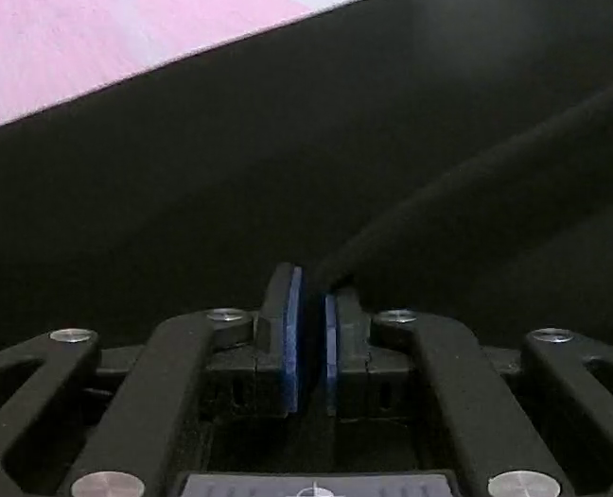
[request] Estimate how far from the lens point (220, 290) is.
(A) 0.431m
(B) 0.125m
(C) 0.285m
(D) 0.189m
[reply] (D) 0.189m
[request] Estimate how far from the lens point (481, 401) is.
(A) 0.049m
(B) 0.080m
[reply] (B) 0.080m
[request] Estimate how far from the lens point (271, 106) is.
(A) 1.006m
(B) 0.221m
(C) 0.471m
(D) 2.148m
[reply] (B) 0.221m
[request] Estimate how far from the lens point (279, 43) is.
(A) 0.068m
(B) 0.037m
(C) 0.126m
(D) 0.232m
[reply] (D) 0.232m
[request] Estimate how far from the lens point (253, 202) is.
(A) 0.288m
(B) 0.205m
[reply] (B) 0.205m
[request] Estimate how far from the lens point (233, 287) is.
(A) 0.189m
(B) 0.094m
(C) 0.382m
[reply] (A) 0.189m
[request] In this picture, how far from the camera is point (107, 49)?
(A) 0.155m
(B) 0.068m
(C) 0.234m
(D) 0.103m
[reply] (C) 0.234m
